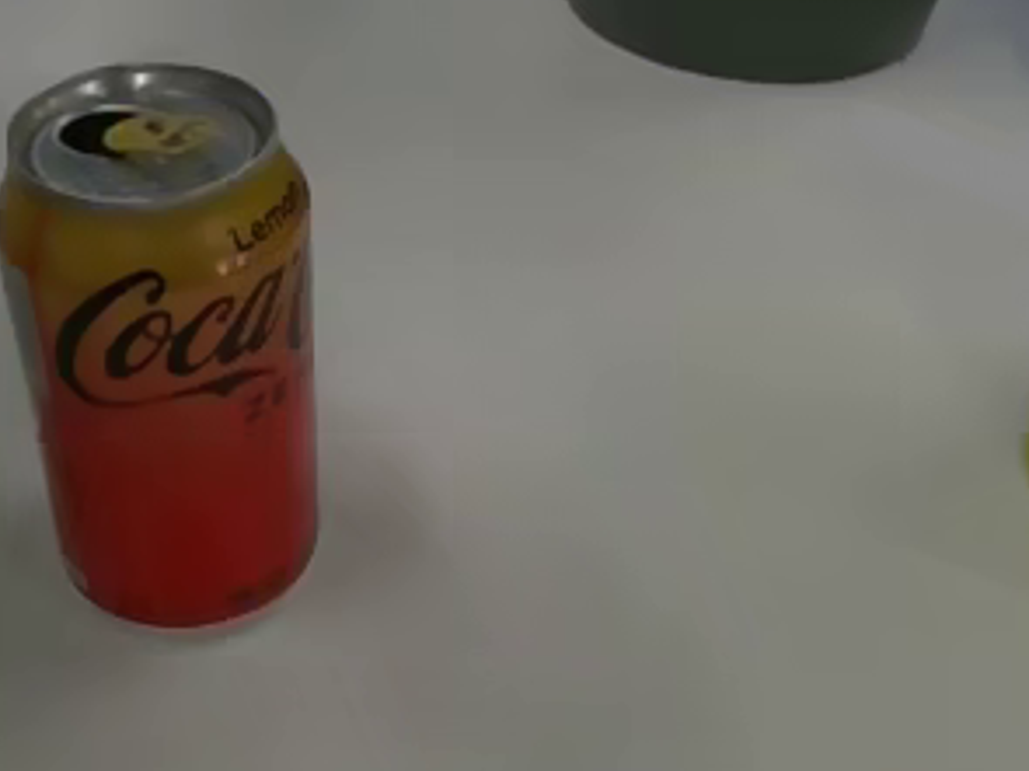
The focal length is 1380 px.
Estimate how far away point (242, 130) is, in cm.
27.2
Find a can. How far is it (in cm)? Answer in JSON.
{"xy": [165, 343], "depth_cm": 26.9}
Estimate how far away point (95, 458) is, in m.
0.29
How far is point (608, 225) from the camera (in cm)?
47.1
